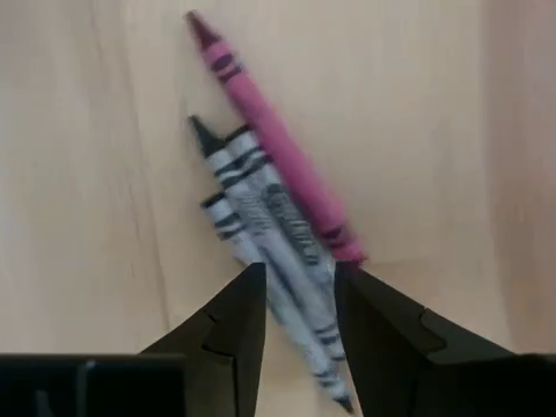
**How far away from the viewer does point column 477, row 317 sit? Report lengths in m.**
Point column 477, row 317 sits about 0.133 m away.

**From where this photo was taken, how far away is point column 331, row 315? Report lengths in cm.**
Roughly 12.0 cm from the viewpoint.

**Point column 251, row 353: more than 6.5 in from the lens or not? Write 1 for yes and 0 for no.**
0

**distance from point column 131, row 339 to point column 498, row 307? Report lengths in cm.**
Roughly 12.8 cm.

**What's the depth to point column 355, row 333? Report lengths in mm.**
The depth is 89 mm.

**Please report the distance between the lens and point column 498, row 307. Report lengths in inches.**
The camera is 5.3 in from point column 498, row 307.

